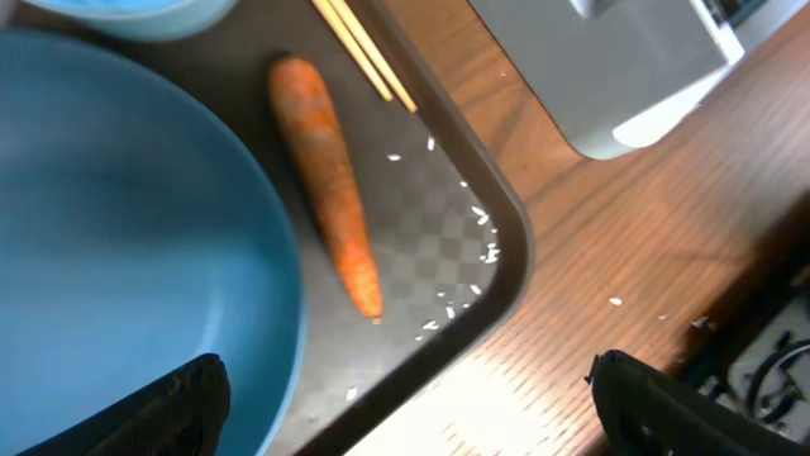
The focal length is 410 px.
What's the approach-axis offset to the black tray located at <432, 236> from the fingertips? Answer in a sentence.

The gripper's remaining advance to be level with the black tray located at <432, 236> is 13.0 cm.

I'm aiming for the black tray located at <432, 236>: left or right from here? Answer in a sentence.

The lateral correction needed for the black tray located at <432, 236> is to the right.

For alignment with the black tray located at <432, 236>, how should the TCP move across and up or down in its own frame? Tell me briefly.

It's 1.4 cm right and 3.1 cm down.

